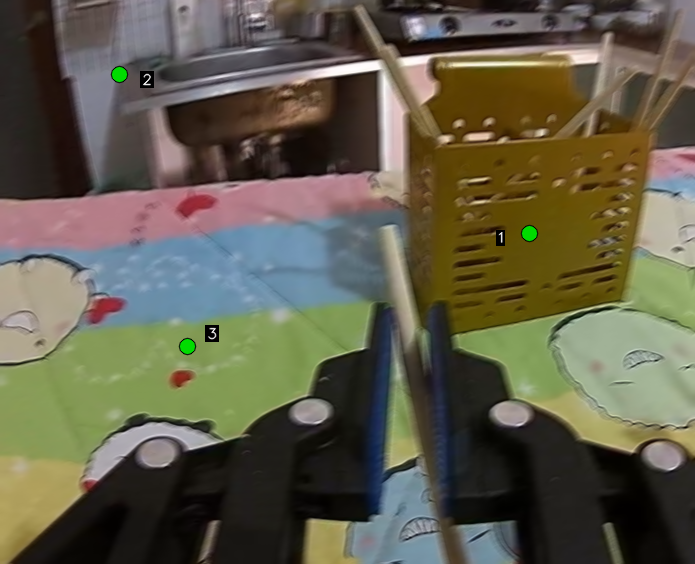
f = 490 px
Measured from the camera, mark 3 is 321 mm away.
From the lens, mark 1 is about 288 mm away.
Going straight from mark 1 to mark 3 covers 234 mm.
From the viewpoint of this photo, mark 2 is 1343 mm away.
